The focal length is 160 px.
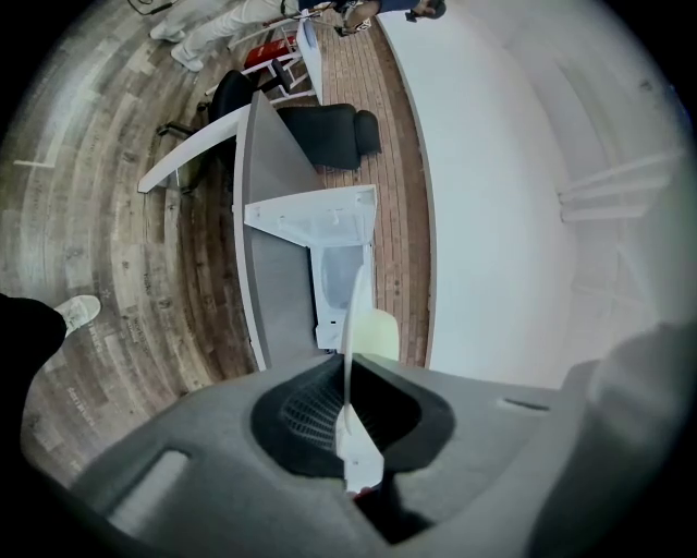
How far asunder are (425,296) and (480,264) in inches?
17.39

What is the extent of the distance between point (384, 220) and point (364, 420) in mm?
1112

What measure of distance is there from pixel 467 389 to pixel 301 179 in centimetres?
74.0

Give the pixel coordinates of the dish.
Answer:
(353, 317)

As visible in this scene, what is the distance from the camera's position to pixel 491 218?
862 millimetres

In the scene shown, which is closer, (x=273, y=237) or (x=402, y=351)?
(x=273, y=237)

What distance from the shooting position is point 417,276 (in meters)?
1.093

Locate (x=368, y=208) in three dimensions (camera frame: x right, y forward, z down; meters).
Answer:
(0.034, 0.266, -0.117)

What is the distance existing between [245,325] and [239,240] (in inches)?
45.33

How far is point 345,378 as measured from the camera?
98mm

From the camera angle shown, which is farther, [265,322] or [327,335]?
[327,335]

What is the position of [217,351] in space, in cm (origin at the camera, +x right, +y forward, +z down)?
(-88.3, 87.8, 49.7)

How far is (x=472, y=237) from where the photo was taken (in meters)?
0.898

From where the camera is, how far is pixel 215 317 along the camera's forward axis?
89.9cm

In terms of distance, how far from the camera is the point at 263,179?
0.343 metres

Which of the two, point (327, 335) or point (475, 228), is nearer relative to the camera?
point (327, 335)

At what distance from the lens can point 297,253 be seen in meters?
0.562

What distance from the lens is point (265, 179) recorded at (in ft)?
1.152
